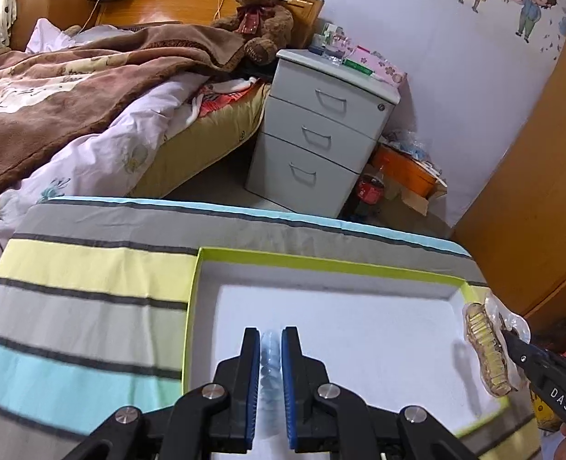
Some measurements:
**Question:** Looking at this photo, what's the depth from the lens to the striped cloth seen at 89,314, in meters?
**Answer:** roughly 0.159 m

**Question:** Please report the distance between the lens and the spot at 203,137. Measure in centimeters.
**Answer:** roughly 70.8 cm

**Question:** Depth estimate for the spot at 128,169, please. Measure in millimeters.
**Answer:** roughly 437 mm

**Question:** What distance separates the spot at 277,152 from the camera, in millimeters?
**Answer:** roughly 990 mm

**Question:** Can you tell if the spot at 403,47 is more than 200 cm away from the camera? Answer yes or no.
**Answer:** no

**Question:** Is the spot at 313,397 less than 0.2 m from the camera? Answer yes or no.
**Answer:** yes

